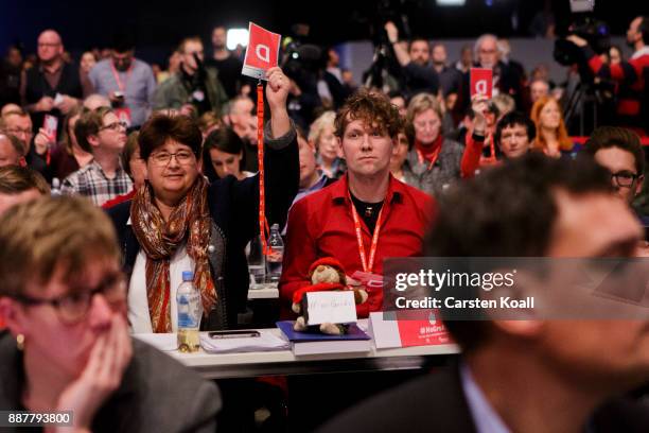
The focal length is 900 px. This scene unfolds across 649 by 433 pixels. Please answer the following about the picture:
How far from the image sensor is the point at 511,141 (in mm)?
5820

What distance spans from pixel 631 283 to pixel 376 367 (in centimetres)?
162

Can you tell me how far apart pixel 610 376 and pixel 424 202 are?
238cm

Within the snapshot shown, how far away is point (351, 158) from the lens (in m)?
3.47

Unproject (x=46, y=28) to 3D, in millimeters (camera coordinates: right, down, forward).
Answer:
(-4159, -2812, 13492)

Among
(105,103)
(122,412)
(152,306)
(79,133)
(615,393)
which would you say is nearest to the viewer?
(615,393)

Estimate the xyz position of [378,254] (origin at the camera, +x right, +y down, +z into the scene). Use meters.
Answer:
(0.20, 0.14, 3.44)

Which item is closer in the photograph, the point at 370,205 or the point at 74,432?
the point at 74,432

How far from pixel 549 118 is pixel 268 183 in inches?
155

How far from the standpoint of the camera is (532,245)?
1.18 metres

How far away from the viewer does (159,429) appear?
4.94 feet

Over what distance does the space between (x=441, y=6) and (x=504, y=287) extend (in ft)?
44.8

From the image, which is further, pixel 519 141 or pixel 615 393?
pixel 519 141

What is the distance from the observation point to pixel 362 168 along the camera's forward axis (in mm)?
3457

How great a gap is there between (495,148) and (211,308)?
12.9 ft

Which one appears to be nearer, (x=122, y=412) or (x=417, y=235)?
(x=122, y=412)

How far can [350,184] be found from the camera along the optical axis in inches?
140

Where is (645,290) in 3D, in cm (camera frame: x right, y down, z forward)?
(56, 13, 159)

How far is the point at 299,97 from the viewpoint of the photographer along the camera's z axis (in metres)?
8.12

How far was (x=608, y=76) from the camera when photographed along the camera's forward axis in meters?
7.12

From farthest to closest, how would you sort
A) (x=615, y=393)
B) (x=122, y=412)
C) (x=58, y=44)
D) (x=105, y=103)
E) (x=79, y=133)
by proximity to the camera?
1. (x=58, y=44)
2. (x=105, y=103)
3. (x=79, y=133)
4. (x=122, y=412)
5. (x=615, y=393)

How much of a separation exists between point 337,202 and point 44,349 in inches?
84.0

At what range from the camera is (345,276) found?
3047mm
